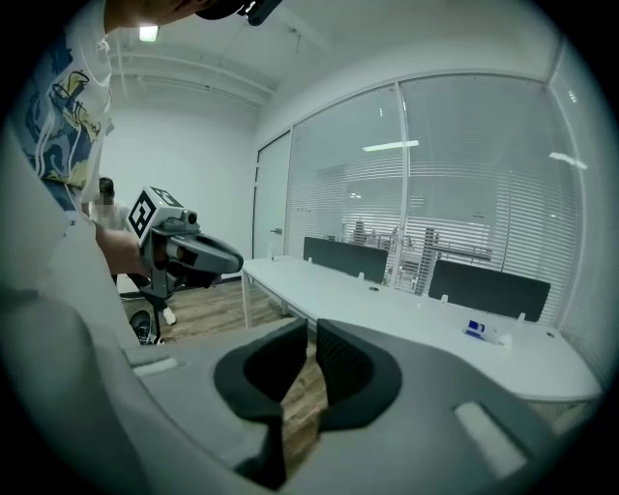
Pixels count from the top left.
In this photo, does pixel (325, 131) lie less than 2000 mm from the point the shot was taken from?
Yes.

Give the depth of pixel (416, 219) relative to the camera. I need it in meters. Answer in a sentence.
From the viewpoint of this photo, pixel (416, 219) is 0.795 m away.

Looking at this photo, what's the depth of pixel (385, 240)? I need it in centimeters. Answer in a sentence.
From the viewpoint of this photo, pixel (385, 240) is 93.2 cm away.

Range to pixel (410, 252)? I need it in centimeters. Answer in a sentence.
Along the camera's viewing axis, pixel (410, 252) is 82.7 cm out.

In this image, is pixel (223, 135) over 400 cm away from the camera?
No.

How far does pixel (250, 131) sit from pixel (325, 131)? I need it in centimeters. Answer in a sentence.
A string stretched from pixel (325, 131) to pixel (250, 131) would measure 185.0 cm.

